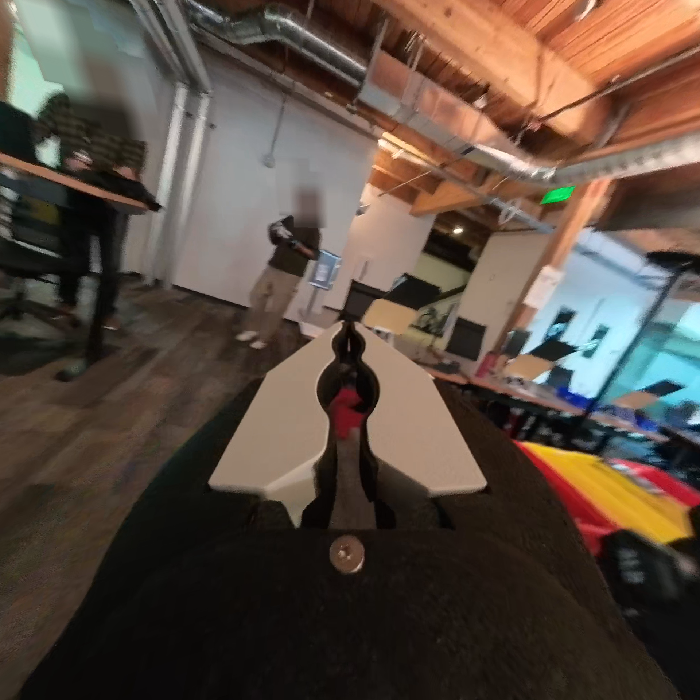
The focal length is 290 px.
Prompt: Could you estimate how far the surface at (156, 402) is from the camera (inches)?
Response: Somewhere near 70.2 inches.

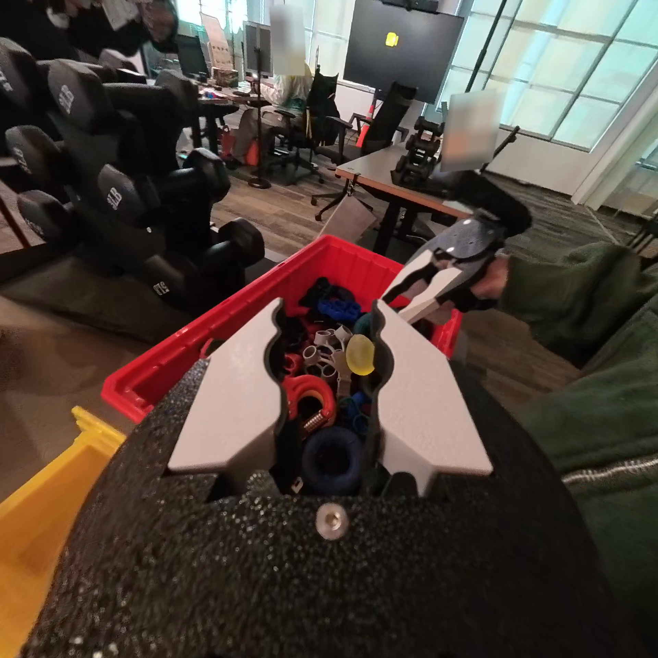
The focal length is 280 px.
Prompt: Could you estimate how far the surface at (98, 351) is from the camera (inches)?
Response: Somewhere near 14.6 inches.

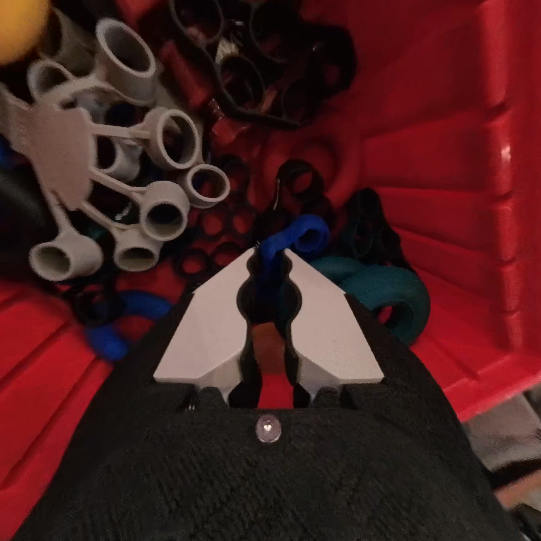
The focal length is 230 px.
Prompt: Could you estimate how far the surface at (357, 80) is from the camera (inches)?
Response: Somewhere near 4.6 inches.

